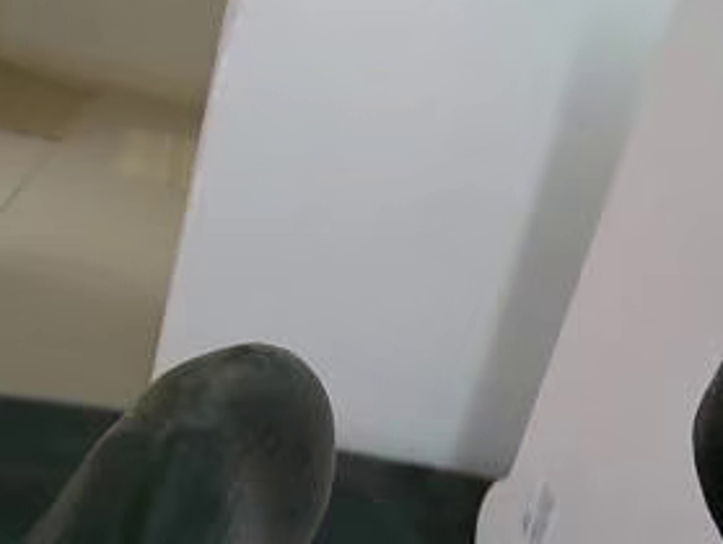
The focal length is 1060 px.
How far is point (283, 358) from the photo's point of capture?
0.10 meters

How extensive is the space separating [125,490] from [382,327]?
46.8 centimetres

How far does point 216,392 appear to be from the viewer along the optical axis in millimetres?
85

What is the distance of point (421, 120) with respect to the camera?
519mm

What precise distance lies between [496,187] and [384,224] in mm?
59

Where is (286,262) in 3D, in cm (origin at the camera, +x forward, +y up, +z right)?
(52.7, 0.4, -3.6)

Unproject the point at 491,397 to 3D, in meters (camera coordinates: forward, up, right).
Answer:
(0.552, -0.066, 0.069)

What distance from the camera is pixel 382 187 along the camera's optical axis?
1.712 ft

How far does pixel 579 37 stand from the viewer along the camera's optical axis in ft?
1.69

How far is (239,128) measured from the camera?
0.51 m

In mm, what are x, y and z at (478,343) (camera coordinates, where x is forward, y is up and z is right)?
(544, -37, 61)

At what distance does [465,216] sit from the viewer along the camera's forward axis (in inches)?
20.90

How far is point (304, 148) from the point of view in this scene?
51.6cm

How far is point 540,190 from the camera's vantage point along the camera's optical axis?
1.743 ft
